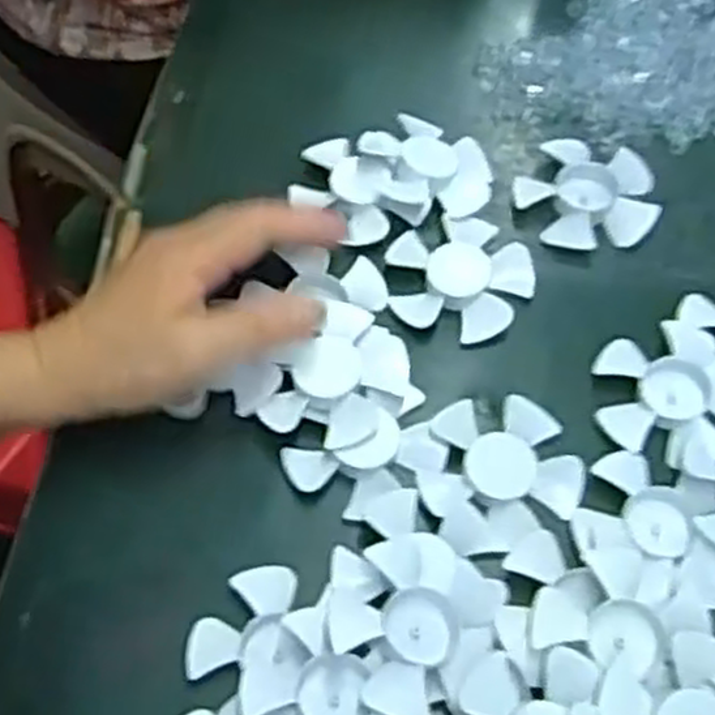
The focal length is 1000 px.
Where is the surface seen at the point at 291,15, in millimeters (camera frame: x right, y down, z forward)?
(-42, -215, 642)

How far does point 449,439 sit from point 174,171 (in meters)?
0.22

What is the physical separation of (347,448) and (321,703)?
11.2 centimetres

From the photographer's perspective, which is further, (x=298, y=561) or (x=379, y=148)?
(x=379, y=148)

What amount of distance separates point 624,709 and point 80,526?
9.47 inches

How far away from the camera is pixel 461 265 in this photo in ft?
1.64

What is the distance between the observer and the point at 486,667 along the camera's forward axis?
15.10 inches

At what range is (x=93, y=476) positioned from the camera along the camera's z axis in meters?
0.45

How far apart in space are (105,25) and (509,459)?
0.48m

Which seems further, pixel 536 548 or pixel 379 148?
pixel 379 148

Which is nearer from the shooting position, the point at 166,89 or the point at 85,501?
the point at 85,501

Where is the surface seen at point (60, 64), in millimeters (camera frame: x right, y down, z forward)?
(-230, -226, 783)

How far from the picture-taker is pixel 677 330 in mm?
482

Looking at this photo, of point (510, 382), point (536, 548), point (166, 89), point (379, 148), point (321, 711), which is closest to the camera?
point (321, 711)

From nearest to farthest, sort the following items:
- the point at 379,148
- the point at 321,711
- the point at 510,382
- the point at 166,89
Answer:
the point at 321,711
the point at 510,382
the point at 379,148
the point at 166,89

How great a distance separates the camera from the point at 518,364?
0.48 metres

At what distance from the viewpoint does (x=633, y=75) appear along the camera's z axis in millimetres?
564

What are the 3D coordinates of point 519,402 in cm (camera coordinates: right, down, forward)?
(7.4, 2.1, 45.7)

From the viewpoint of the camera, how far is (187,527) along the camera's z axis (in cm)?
43.9

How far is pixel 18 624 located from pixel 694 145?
421mm

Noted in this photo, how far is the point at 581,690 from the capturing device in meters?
0.38

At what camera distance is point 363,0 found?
2.125 ft

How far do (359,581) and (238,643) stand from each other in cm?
5.6
